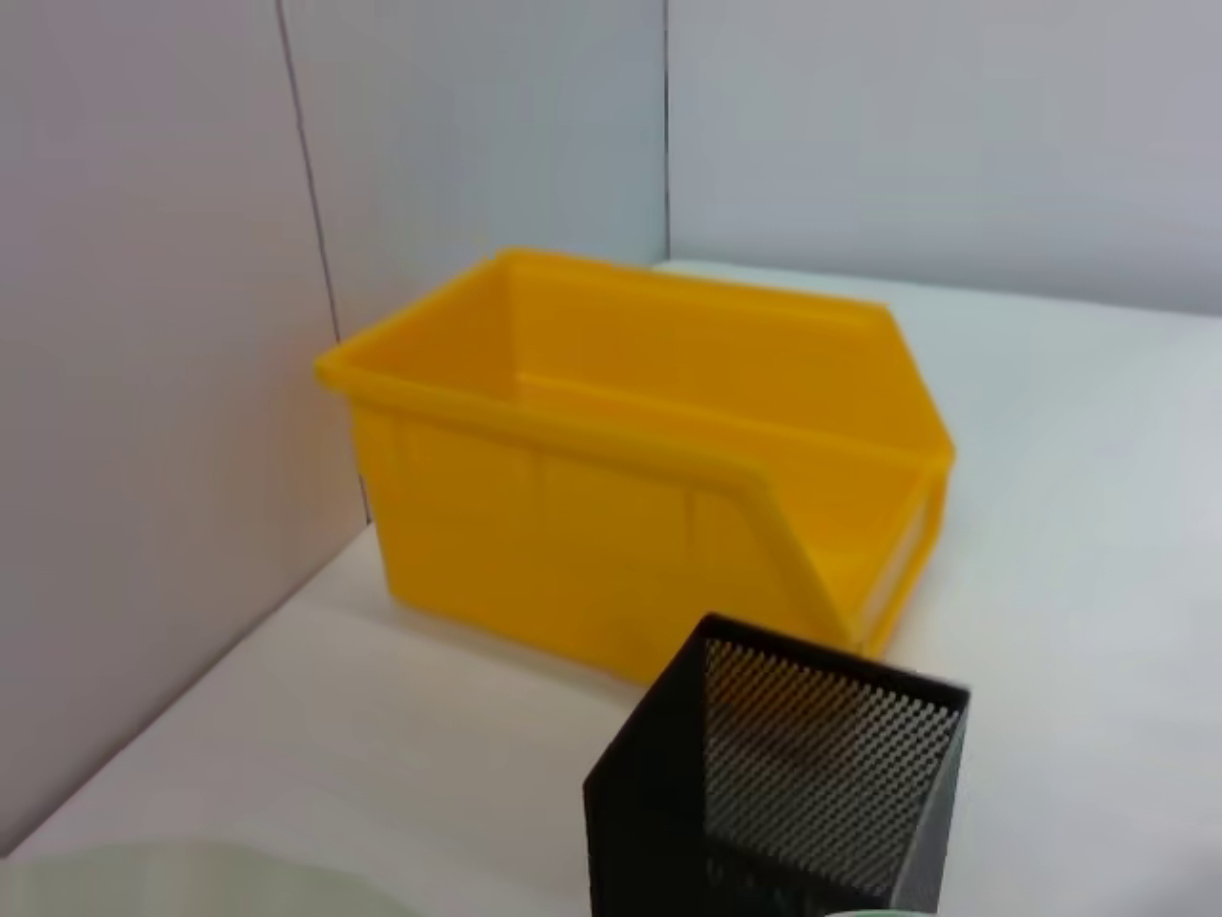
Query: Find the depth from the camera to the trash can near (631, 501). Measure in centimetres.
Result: 40.9 centimetres
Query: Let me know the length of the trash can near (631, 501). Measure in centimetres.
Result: 24.4 centimetres
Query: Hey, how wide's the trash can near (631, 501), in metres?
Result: 0.174 metres
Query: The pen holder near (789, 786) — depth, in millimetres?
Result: 335 millimetres
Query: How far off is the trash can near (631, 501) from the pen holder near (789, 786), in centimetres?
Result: 11.7 centimetres
